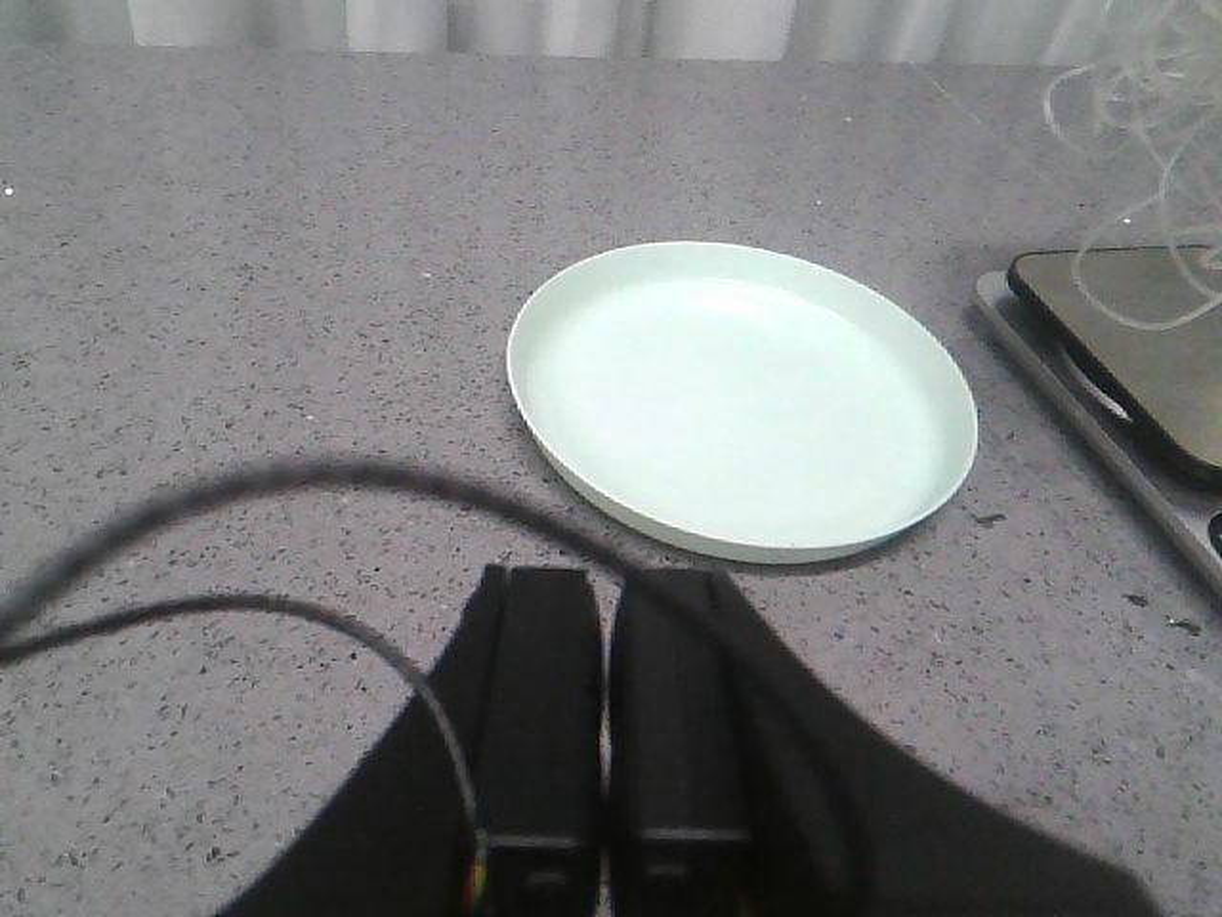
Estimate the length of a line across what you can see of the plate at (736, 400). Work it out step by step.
Real span ≈ 17.7 cm
Edges: (509, 345), (970, 461)
Span in pixels = sqrt((970 - 509)^2 + (461 - 345)^2) = 475 px
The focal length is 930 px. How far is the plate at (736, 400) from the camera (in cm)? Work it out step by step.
Distance = focal length * real span / span in pixels = 930 * 17.7 / 475 = 34.7 cm
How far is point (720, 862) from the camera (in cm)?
7.9
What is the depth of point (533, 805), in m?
0.077
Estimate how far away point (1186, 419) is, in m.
0.347
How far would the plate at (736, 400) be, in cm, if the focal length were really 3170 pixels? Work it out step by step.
Distance = focal length * real span / span in pixels = 3170 * 17.7 / 475 = 118.1 cm
